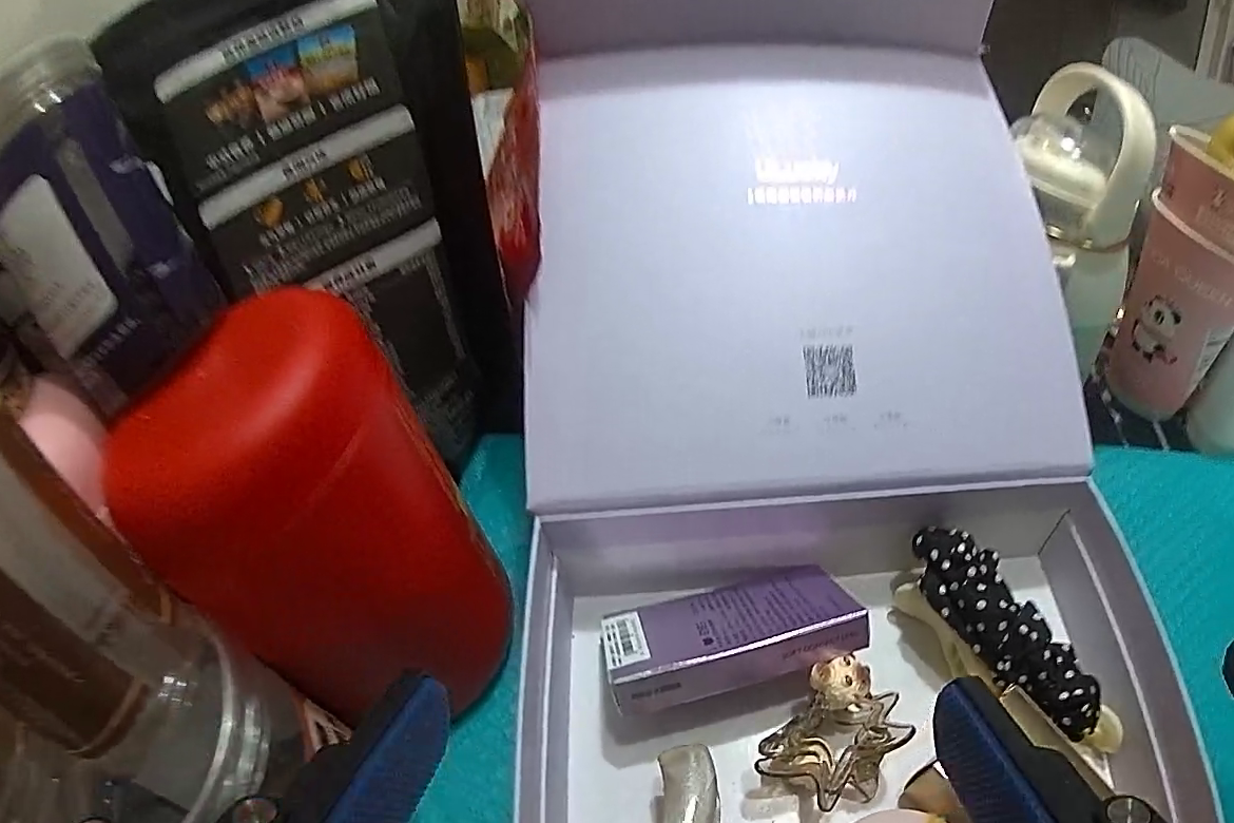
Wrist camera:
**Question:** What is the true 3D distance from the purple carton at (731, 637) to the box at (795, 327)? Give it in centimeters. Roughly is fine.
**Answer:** approx. 11 centimeters

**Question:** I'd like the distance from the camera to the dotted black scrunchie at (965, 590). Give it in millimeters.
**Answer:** approx. 214 millimeters

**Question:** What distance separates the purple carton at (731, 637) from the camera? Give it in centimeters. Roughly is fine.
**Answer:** approx. 21 centimeters

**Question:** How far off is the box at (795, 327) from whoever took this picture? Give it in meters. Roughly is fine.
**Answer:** approx. 0.23 meters

